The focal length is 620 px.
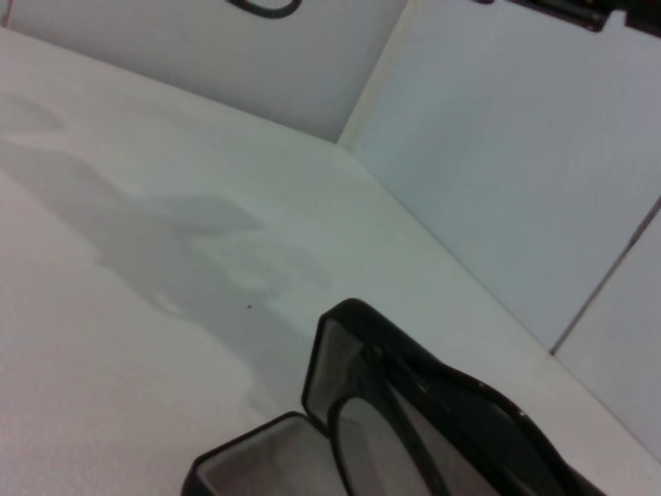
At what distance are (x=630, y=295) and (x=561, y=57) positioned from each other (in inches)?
8.26

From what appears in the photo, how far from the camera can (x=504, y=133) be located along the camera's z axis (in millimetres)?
567

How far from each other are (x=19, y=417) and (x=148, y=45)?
47.8 cm

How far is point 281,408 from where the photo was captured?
0.944ft

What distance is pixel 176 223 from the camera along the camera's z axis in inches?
15.37

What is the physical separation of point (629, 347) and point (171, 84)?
0.489m

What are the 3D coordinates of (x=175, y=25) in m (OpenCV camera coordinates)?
(-0.159, -0.219, 0.616)

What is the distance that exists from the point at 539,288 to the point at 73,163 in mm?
362

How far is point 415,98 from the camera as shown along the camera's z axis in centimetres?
67.4

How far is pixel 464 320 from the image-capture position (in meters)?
0.475

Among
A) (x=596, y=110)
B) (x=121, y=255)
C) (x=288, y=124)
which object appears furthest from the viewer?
(x=288, y=124)

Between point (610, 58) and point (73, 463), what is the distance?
471mm

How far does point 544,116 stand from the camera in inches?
21.09

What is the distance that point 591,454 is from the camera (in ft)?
1.292

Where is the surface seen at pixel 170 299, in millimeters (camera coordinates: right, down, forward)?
(-85, 25, 320)

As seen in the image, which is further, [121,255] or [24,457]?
[121,255]

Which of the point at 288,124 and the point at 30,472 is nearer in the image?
the point at 30,472

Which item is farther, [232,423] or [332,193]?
[332,193]

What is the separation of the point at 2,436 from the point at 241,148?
40.1cm

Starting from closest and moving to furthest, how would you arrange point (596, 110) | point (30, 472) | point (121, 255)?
point (30, 472) → point (121, 255) → point (596, 110)

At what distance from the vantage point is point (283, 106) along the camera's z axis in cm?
71.3

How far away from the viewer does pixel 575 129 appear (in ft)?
1.674

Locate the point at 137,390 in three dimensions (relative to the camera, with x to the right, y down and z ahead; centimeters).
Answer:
(-8.2, 5.7, 25.7)
